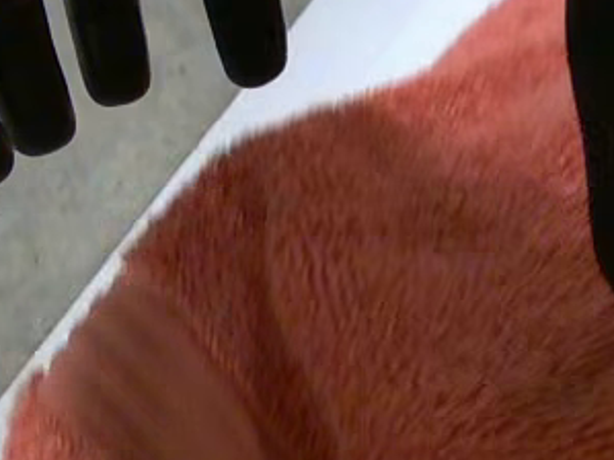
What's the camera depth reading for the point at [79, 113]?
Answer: 49.4 cm.
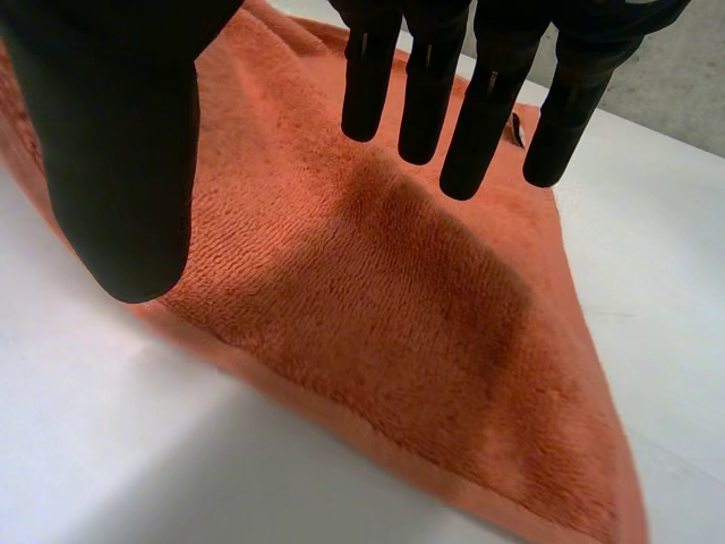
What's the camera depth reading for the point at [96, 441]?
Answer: 11.7 cm.
